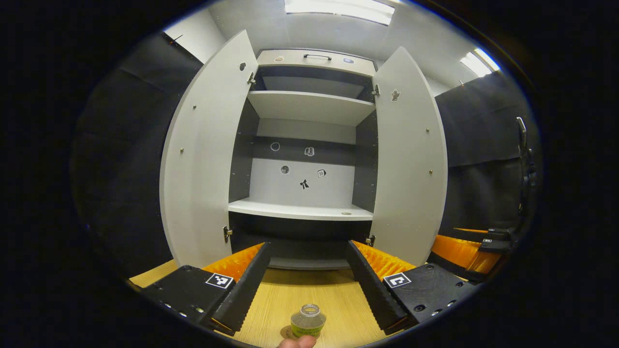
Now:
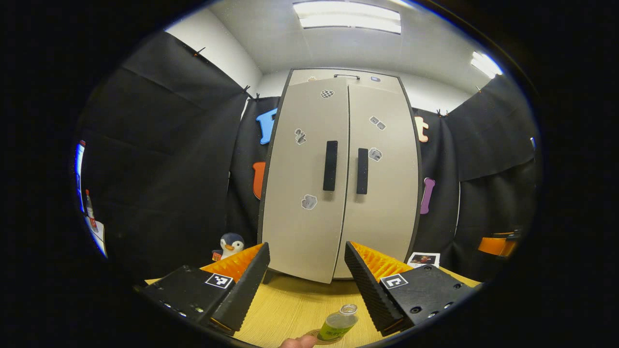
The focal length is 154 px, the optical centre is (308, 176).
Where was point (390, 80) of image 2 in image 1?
[365, 63]
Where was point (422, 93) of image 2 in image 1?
hidden
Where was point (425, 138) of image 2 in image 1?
hidden
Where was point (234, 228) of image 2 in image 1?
hidden
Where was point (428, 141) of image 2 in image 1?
hidden
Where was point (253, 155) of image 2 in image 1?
hidden
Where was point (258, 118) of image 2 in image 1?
hidden
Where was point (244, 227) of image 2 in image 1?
hidden
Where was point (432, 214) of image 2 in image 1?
hidden
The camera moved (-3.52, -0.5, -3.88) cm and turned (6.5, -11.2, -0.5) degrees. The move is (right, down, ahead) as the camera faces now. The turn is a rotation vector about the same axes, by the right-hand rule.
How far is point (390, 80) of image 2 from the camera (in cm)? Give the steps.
Match in image 1: (365, 63)
Lens distortion: too large to triangulate
Estimated depth ~ 49.5 cm
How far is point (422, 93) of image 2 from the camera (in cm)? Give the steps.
Match in image 1: hidden, so can't triangulate
Estimated depth ~ 109.1 cm
